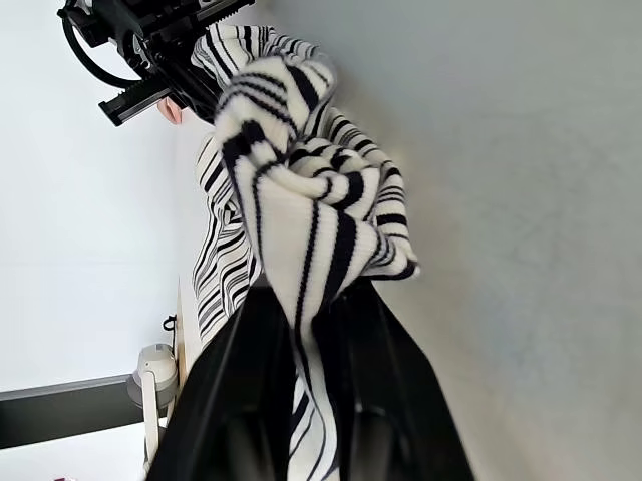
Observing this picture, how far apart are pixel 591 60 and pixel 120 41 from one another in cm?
24.8

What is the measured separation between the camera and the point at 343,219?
0.200ft

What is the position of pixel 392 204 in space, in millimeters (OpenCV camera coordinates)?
(20, -16, 92)

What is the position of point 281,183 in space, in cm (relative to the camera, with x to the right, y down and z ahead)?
(-0.9, -1.5, 6.1)

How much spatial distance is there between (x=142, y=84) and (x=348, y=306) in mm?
226

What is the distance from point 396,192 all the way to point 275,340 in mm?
64

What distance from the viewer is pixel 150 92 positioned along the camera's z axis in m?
0.203

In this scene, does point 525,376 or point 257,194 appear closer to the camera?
point 257,194

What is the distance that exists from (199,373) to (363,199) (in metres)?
0.054

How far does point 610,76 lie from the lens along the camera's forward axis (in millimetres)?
72

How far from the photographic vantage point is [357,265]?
0.207 ft

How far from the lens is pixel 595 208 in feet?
0.246

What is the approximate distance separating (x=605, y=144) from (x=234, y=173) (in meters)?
0.088

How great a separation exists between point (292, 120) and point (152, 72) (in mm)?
182

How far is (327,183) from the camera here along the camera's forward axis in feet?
0.230

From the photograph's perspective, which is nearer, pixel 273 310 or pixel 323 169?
pixel 273 310

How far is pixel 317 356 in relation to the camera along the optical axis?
2.64 inches

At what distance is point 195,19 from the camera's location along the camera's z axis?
0.181 meters

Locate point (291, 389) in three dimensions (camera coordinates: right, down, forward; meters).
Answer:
(-0.007, 0.027, 0.061)

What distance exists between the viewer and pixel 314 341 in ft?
0.215
